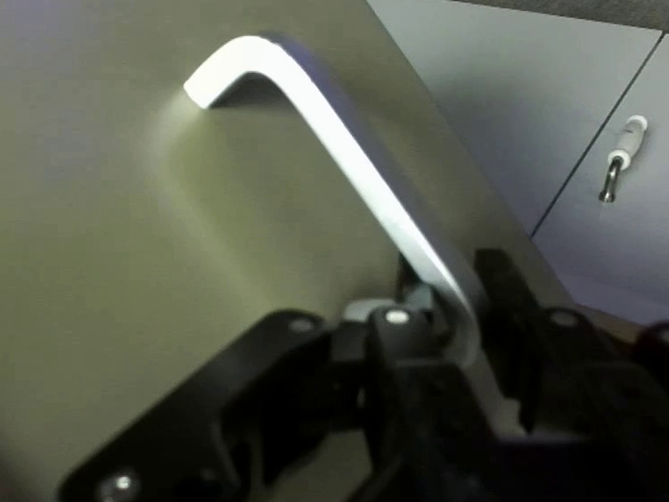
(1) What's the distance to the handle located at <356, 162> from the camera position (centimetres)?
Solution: 15.4 centimetres.
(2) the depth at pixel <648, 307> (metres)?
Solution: 0.434 metres.
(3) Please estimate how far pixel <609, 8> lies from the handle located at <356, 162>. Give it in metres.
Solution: 1.230 metres.
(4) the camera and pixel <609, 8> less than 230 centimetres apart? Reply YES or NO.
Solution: YES.
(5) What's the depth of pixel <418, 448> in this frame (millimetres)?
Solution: 86 millimetres.
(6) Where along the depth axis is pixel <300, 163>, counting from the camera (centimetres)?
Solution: 17.7 centimetres.
